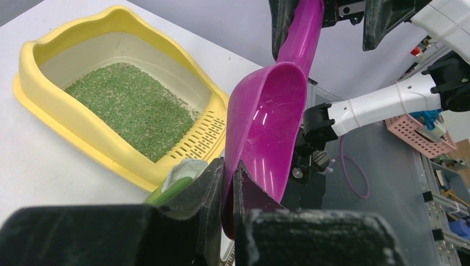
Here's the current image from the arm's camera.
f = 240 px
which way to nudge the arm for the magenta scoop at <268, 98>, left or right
right
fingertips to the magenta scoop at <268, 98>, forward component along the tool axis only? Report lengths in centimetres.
around 4.8 centimetres
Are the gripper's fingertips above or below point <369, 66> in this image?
below
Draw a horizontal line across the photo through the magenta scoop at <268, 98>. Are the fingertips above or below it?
below
